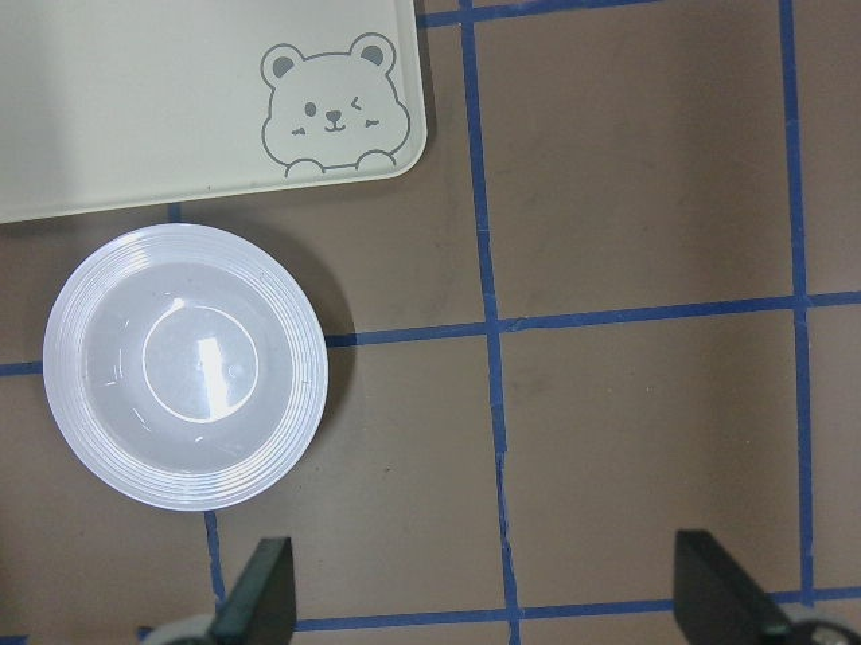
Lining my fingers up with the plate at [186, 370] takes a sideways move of 21.3 centimetres left.
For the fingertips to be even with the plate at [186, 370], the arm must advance 34.5 centimetres.
